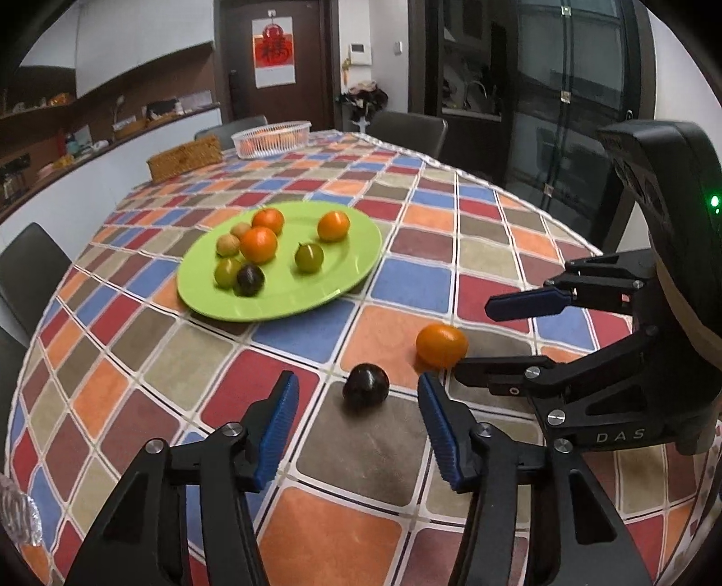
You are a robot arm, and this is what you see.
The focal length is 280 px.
Estimate the dark fruit near [367, 385]'s real width, not how big it looks in the image. Tell me briefly.
Close to 1.1 inches.
What depth does the camera see the wicker box near [199, 153] at? Tell me briefly.
Roughly 27.4 inches from the viewpoint.
Estimate depth: the white basket. Tell me briefly.
Approximately 27.9 inches.
Which of the dark fruit near [367, 385] and the green plate is the camera farther from? Tell me briefly.
the green plate
